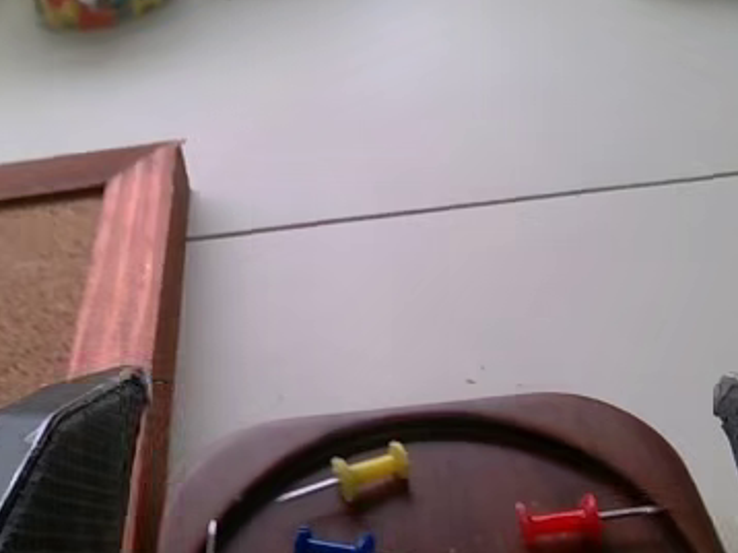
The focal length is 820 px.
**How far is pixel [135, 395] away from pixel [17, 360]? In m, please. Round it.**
0.08

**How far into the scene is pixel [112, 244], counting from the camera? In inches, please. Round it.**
8

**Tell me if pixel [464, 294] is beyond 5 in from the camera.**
Yes.

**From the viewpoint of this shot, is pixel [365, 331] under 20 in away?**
Yes.

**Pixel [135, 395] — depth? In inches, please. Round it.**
4

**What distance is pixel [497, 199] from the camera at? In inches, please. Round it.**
9

